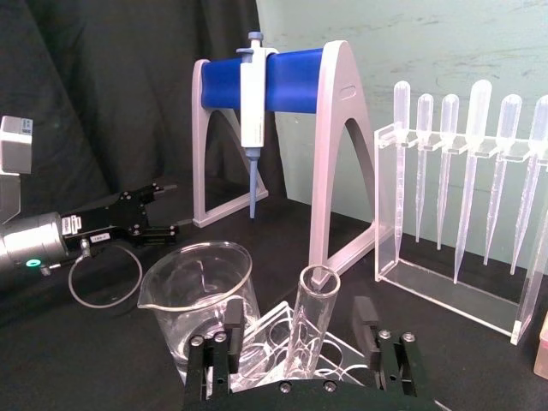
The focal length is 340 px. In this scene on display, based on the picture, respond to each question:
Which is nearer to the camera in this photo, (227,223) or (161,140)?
(227,223)

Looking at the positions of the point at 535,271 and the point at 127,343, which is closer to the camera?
the point at 535,271

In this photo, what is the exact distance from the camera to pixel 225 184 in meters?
0.787

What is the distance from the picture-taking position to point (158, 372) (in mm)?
343

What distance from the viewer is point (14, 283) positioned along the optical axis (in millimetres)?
528

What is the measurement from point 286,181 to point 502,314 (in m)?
0.791

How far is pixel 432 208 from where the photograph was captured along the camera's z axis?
772 millimetres

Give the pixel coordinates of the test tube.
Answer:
(307, 329)

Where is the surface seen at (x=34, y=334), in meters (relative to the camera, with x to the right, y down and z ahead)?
(-0.299, 0.161, 0.418)

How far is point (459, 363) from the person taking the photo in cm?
30.5

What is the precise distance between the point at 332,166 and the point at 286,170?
2.253 feet

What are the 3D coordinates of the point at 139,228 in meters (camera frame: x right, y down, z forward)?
(-0.165, 0.027, 0.414)

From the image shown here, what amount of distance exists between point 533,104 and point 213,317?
62.8 cm

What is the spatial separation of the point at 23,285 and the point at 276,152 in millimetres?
676

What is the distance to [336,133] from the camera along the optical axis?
367 millimetres

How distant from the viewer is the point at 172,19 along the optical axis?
0.794 metres

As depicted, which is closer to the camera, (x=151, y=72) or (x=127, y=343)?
(x=127, y=343)

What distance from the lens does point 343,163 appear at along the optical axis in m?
0.909

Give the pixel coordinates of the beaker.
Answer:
(199, 295)
